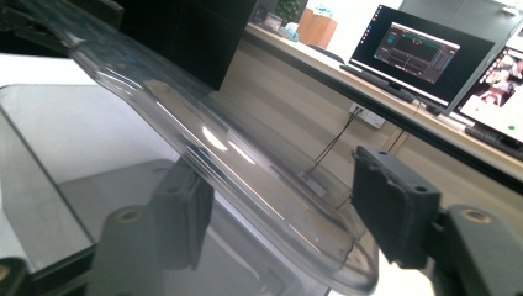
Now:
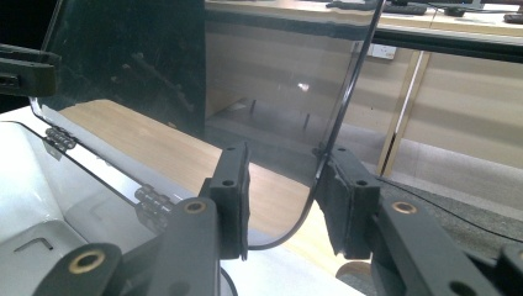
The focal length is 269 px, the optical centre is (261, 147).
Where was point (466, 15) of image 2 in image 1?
[440, 116]
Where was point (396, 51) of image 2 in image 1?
[384, 123]
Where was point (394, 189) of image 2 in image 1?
hidden
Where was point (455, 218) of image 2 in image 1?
hidden
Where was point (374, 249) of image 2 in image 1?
on the gripper
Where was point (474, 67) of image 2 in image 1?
[435, 157]
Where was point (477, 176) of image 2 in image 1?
hidden
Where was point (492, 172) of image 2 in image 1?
hidden
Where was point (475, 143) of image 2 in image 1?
hidden
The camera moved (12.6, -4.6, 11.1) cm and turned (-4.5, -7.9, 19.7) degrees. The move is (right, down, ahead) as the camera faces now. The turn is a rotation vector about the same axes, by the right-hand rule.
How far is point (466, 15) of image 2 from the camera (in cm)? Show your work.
In image 1: (440, 116)
Lens distortion: small
Corrected for the turn = (440, 116) rotated by (4.5, 7.9, -19.7) degrees = (475, 17)
Shift in x = 475 - 466 = 9 px, too small to triangulate
Estimated depth: about 107.9 cm
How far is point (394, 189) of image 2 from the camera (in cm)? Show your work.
In image 1: hidden, so can't triangulate
Estimated depth: about 132.8 cm
